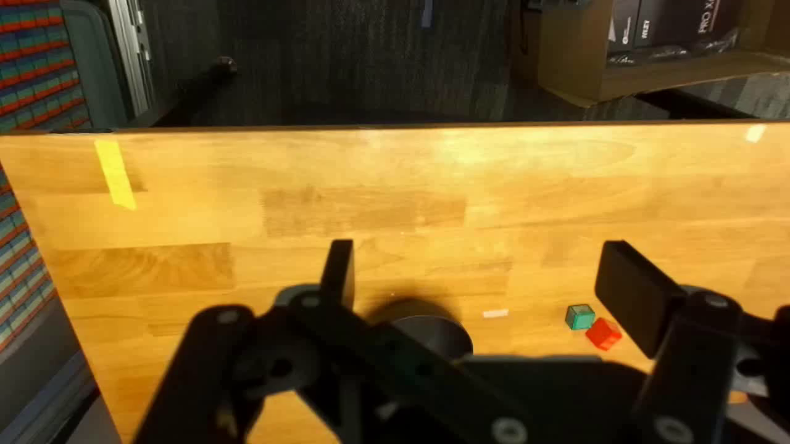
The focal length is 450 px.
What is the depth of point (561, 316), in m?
0.713
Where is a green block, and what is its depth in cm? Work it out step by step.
Pixel: (580, 317)
Opposite edges: (565, 317), (595, 317)
Size in the image = 595 - 565 = 30 px
Physical size ≈ 4.7 cm
Depth = focal length × physical size / size in the image = 450 × 4.7 / 30 = 70.5 cm
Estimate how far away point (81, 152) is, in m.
0.506
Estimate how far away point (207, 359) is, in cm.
9.2
